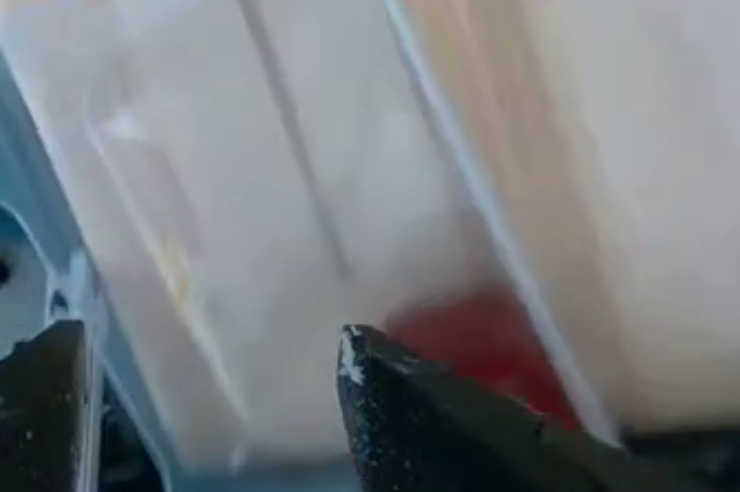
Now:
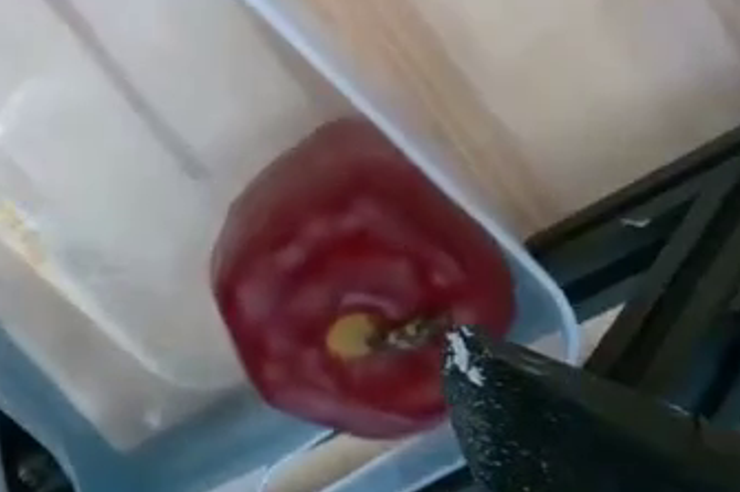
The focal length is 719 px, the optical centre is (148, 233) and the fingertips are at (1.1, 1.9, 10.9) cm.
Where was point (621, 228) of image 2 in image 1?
[702, 452]
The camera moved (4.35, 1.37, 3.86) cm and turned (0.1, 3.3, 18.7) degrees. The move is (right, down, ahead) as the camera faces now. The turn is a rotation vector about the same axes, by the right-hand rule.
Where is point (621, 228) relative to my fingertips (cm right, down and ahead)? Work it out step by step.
In image 1: (702, 452)
Lens distortion: small
With the camera's turn undone = (702, 452) rotated by (-0.1, -3.3, -18.7) degrees = (678, 269)
Parallax in x = 678 − 621 = 57 px
Pixels from centre = 678 − 148 = 530 px
Depth = (focal length × move right − pixels from centre × move ahead) ÷ parallax = (719 × 4.35 − 530 × 3.86) ÷ 57 = (3127.65 − 2045.8) ÷ 57 = 1081.85 ÷ 57 = 19.0 cm
Right of the camera ≈ 12.7 cm
Down from the camera ≈ -0.1 cm
From the fingertips = (right, down, depth) − fingertips = (12.7, -0.1, 19.0) − (1.1, 1.9, 10.9) = (11.6, -2.0, 8.1) cm
Between the fingers? no
